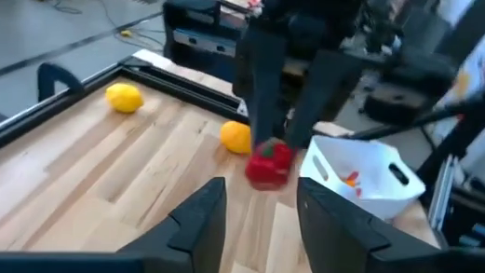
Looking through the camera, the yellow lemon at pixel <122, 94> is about 56.2 centimetres away.
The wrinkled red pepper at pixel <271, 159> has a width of 2.0 centimetres.
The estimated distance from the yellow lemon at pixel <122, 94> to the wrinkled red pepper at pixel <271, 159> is 48.3 centimetres.
